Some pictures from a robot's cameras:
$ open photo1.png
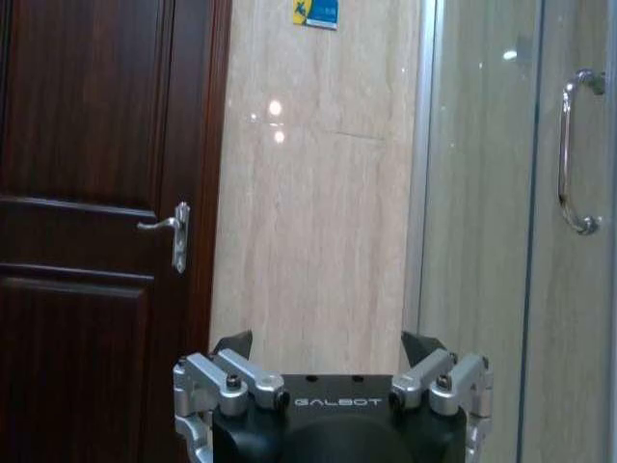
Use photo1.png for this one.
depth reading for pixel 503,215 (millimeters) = 566
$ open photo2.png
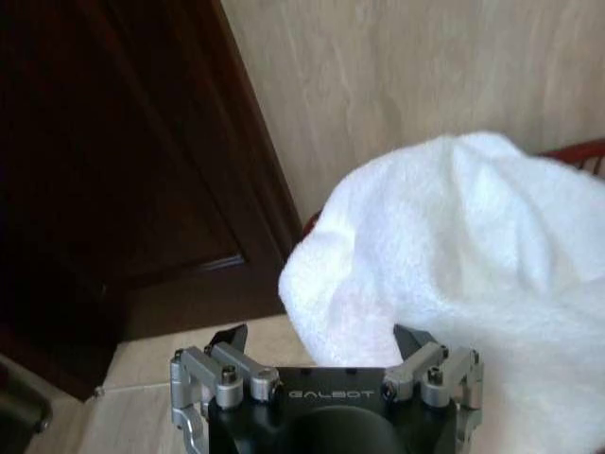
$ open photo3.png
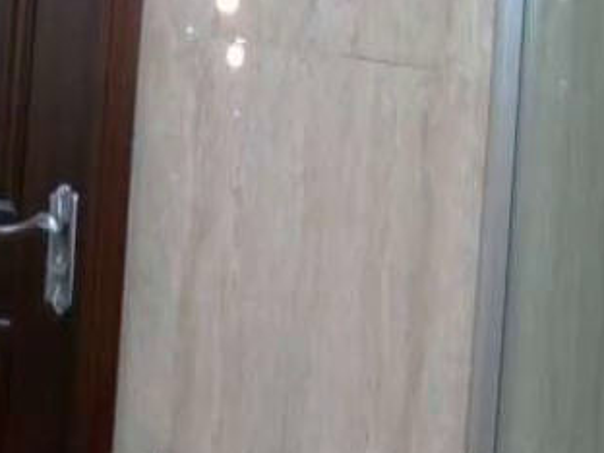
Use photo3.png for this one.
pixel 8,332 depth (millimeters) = 985
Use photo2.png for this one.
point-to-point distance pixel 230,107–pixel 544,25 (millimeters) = 352
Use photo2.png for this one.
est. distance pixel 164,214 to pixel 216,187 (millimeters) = 149
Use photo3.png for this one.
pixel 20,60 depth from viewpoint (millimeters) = 1008
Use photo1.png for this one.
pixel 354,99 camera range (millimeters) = 888
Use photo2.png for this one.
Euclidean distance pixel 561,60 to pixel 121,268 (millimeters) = 920
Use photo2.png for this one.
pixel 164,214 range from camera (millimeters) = 668
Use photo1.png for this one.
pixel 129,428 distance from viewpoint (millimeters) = 903
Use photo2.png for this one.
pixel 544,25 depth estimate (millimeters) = 325
